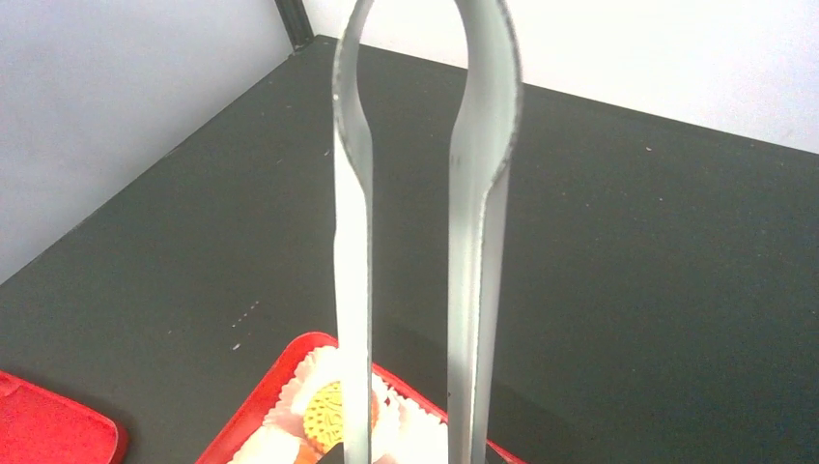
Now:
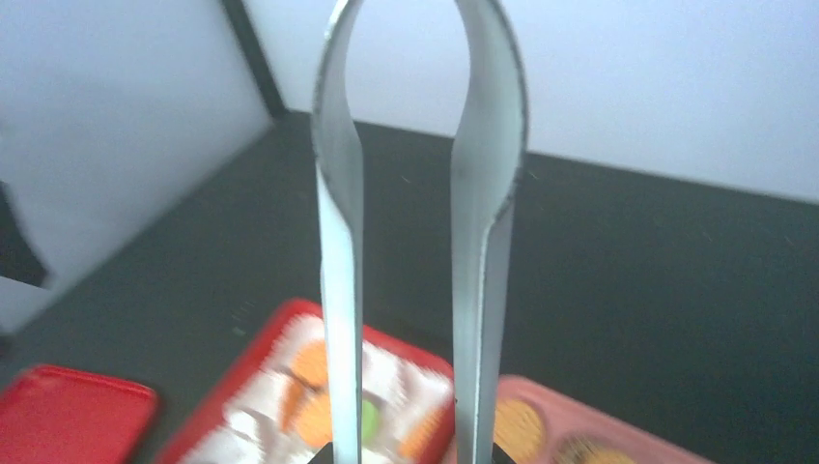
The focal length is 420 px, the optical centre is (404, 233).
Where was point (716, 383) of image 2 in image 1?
out of view
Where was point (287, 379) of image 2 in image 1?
[297, 442]
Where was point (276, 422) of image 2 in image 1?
out of view
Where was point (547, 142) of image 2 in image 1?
[663, 99]
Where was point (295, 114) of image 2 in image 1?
[319, 40]
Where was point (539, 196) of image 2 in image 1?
[655, 180]
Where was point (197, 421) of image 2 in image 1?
out of view
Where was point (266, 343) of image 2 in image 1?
[267, 392]
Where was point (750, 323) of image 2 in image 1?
out of view
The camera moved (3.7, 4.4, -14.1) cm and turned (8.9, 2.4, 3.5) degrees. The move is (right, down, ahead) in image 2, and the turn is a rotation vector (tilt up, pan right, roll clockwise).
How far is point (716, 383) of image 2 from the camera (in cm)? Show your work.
In image 1: out of view, so can't triangulate
Depth by eye ~ 33.8 cm
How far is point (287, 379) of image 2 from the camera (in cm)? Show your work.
In image 1: (297, 442)
Lens distortion: small
Without the rotation = (297, 442) rotated by (-8.9, -2.4, -3.5) degrees = (283, 542)
Shift in y = 542 - 379 = 163 px
Pixels from centre = 542 - 233 = 309 px
Depth = (focal length * move down - pixels from centre * move ahead) / shift = (420 * 4.4 - 309 * (-14.1)) / 163 = (1848 - (-4356.9)) / 163 = 6204.9 / 163 = 38.1 cm
